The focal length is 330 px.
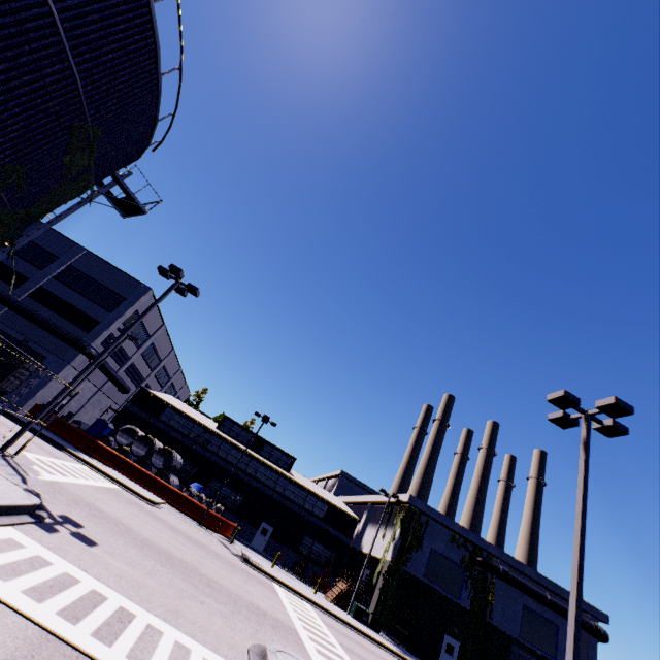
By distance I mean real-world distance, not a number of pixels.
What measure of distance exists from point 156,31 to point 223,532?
107ft

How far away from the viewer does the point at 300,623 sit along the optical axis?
51.0 feet

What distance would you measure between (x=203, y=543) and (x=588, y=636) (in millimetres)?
36514

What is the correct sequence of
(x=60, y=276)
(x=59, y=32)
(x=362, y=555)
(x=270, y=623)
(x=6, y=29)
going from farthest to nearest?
(x=362, y=555)
(x=60, y=276)
(x=270, y=623)
(x=59, y=32)
(x=6, y=29)

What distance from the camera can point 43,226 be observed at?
14.2 meters

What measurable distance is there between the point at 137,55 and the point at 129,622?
14.9 metres

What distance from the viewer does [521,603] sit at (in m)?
30.7

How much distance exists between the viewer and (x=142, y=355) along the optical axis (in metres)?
41.1

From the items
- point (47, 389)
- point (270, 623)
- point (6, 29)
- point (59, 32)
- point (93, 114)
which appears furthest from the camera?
point (47, 389)

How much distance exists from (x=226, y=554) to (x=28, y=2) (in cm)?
2668

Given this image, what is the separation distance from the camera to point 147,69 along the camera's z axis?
1082cm

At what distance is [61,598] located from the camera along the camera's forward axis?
20.1 feet

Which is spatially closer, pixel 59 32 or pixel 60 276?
pixel 59 32

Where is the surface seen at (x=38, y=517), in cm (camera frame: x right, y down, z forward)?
(-790, 507, 895)

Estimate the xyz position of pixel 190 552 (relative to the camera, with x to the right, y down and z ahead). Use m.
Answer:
(-6.87, 10.92, 16.22)

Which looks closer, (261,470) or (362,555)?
(261,470)

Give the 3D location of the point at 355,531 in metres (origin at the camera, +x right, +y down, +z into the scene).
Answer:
(3.15, 25.11, 41.09)

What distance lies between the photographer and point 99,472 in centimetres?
2286

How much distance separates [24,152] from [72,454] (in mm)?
21740

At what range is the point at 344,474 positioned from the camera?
195 ft

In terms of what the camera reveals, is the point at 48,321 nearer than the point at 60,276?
Yes

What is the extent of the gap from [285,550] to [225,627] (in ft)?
104

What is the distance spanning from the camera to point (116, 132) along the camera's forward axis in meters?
11.5
